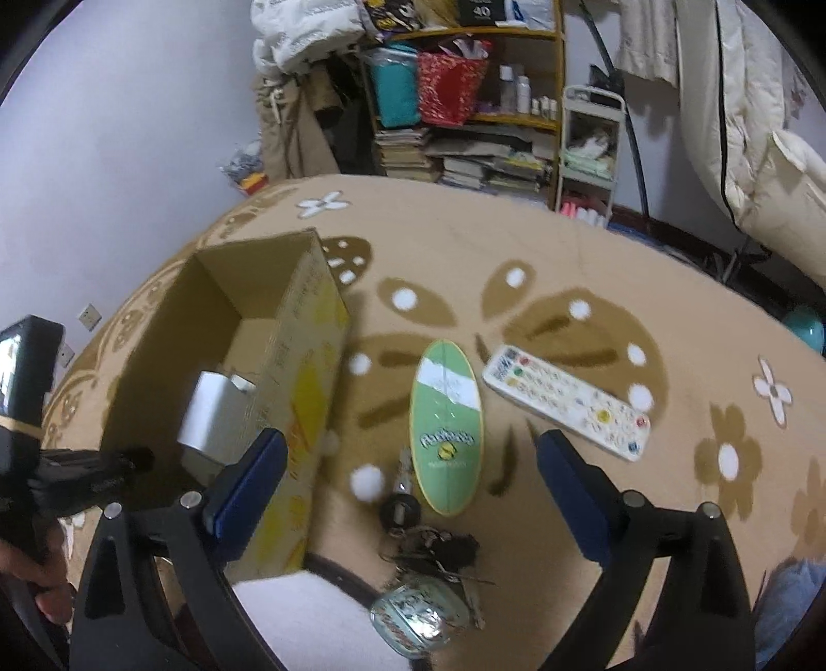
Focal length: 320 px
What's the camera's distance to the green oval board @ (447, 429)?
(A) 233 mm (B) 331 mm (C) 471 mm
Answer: (A) 233 mm
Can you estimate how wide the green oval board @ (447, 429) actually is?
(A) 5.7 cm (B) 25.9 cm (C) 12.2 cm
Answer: (A) 5.7 cm
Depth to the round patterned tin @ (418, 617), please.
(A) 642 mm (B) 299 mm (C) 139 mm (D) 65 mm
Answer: (C) 139 mm
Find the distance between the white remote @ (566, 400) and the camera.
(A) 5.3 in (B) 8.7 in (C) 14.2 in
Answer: (B) 8.7 in
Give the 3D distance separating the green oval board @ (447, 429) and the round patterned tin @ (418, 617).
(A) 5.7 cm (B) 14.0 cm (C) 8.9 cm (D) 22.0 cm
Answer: (B) 14.0 cm
